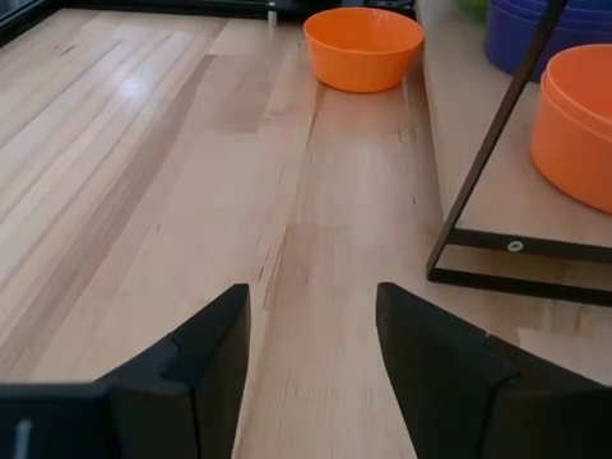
What's the camera's distance to pixel [353, 236], in cm?
Answer: 28.2 centimetres
Quick one: depth of pixel [520, 309], in cm?
Answer: 24.8 centimetres
Which of these two is further from the camera: pixel [491, 116], pixel [462, 211]?
Answer: pixel [491, 116]
Based on this photo, what's the distance between pixel [462, 211] and pixel [225, 426], in cm?
Answer: 19.5 centimetres
